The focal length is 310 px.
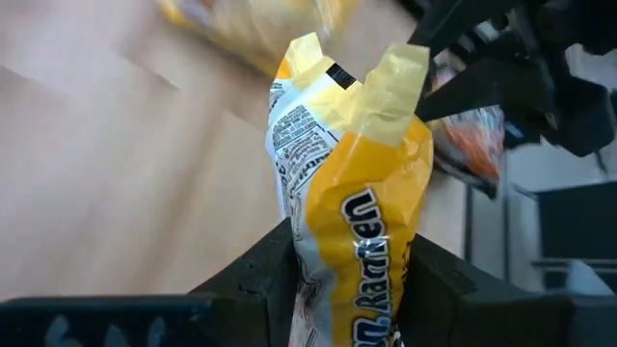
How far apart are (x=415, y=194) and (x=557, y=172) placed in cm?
334.0

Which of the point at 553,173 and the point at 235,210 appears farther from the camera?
the point at 553,173

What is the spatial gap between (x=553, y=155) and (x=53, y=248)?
134.02 inches

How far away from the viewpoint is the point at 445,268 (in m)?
0.068

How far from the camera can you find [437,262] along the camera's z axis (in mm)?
71

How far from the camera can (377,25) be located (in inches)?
15.34

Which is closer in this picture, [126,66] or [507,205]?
[126,66]

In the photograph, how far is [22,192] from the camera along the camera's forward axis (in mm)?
176

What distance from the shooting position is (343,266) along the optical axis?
0.243 ft

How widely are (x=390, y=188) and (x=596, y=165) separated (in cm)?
426.9

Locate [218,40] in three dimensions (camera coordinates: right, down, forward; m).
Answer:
(-0.073, -0.107, 0.245)

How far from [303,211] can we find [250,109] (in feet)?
0.684

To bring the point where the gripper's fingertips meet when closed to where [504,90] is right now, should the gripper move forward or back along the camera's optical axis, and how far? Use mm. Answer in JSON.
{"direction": "forward", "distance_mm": 74}

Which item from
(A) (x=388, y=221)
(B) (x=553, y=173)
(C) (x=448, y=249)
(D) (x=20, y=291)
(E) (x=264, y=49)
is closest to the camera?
(A) (x=388, y=221)

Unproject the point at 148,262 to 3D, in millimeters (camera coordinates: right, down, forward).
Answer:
(-105, 56, 201)

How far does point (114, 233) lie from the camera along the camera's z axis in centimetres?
19.5

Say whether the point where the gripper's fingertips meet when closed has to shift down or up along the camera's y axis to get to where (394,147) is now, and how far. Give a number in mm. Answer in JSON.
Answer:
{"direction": "up", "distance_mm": 25}

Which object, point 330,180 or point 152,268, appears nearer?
point 330,180

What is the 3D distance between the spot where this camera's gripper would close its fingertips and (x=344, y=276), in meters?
0.035

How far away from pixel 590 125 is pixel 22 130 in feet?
1.097

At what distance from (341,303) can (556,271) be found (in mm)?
2580

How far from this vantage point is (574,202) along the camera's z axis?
2075 mm

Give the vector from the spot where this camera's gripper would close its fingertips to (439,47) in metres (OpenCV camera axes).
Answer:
(0.063, -0.092, 0.067)

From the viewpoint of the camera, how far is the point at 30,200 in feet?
0.580

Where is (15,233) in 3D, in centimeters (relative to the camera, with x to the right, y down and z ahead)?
(-16.3, 3.1, 17.0)

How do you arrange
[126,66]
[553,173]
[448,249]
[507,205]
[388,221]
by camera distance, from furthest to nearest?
[553,173] → [507,205] → [448,249] → [126,66] → [388,221]

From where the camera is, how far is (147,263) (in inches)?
7.91
